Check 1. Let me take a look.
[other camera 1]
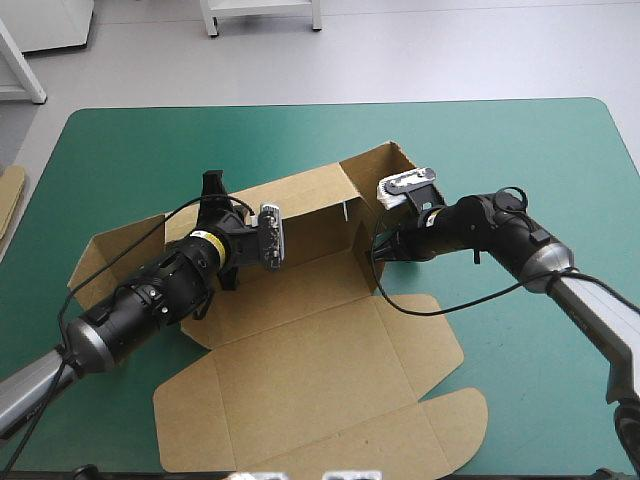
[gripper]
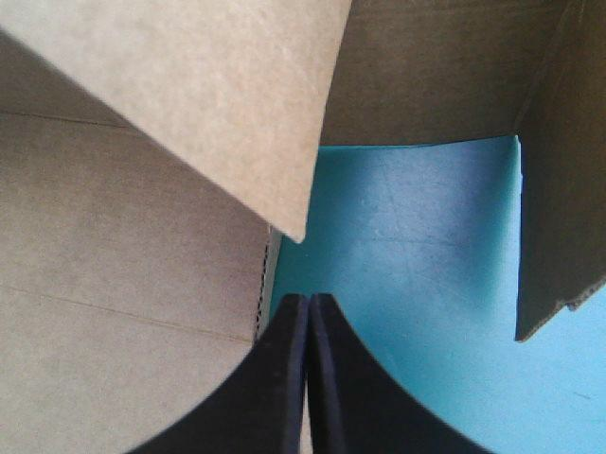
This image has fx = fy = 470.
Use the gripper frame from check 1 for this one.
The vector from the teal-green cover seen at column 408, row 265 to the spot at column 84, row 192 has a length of 0.178 m.
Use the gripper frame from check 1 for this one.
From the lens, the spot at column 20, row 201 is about 0.265 m away.
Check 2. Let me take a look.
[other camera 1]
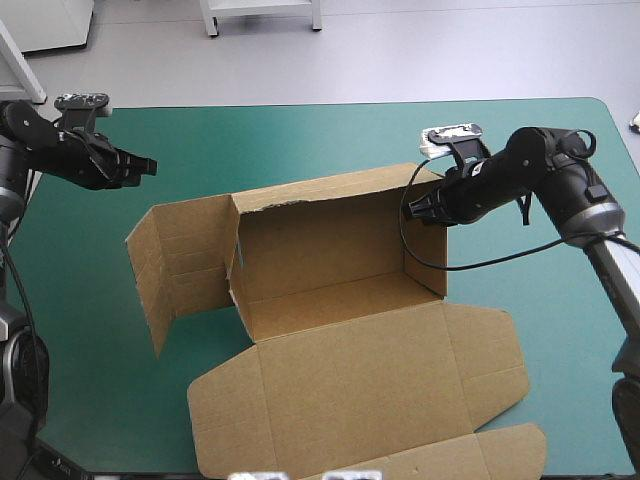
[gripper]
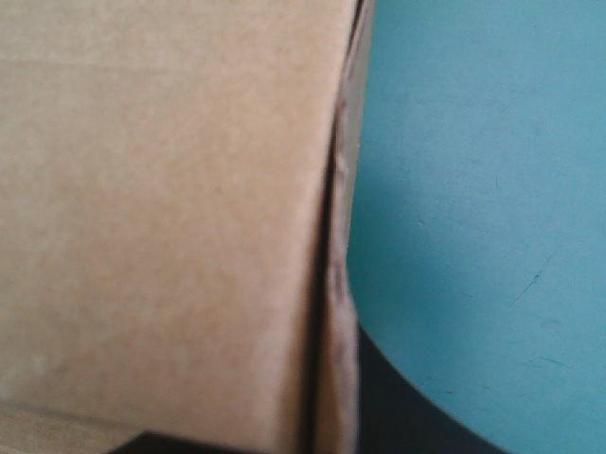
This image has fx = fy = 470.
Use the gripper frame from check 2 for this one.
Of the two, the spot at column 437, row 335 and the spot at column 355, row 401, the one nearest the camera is the spot at column 355, row 401.
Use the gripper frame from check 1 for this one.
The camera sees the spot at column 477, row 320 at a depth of 0.213 m.
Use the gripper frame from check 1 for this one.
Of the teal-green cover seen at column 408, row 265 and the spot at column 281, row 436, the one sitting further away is the teal-green cover seen at column 408, row 265.
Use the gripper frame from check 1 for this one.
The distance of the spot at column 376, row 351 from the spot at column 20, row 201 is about 0.210 m.
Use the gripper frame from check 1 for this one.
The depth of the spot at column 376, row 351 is 0.219 m.
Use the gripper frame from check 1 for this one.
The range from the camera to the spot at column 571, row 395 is 0.202 m.
